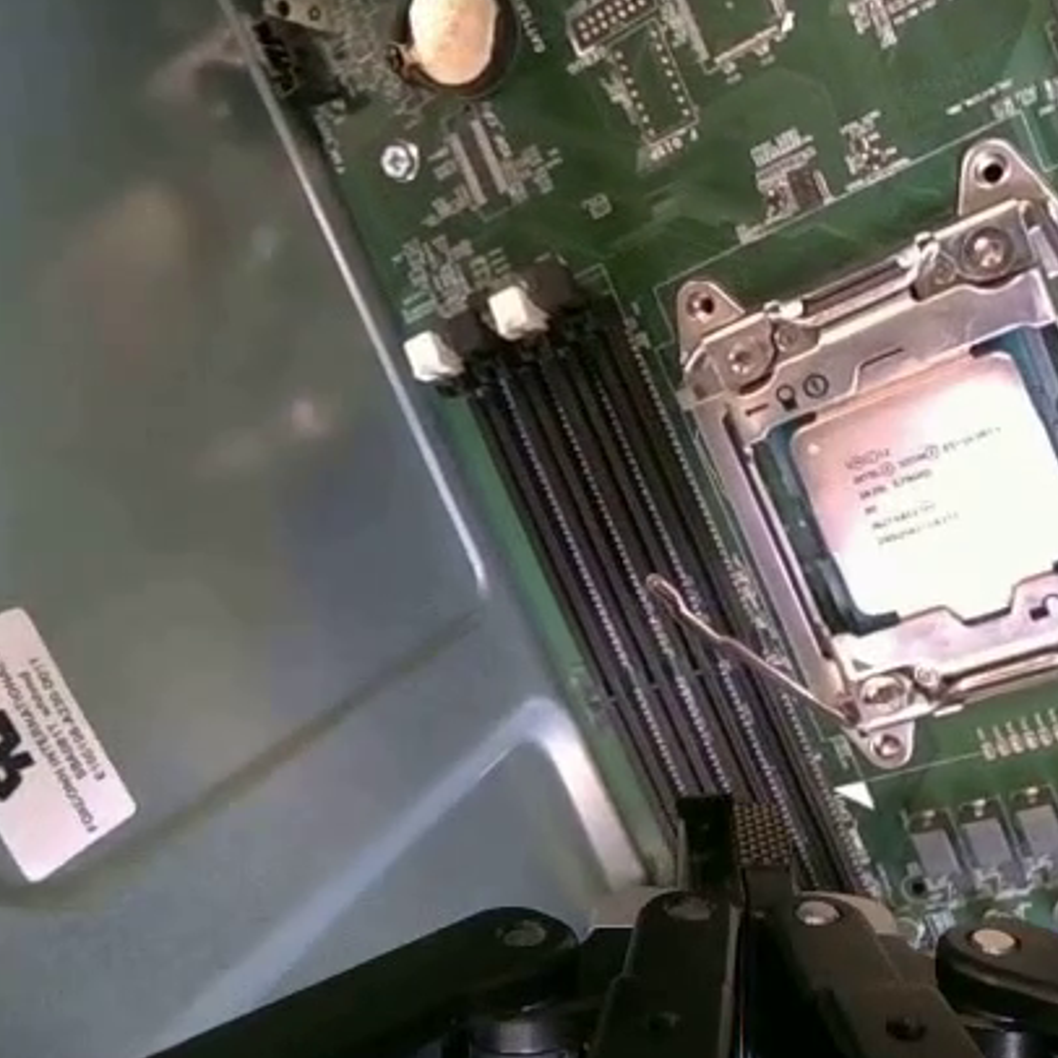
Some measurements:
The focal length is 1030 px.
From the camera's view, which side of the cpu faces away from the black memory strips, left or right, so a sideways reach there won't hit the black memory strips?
Right
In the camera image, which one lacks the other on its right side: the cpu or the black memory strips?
The cpu
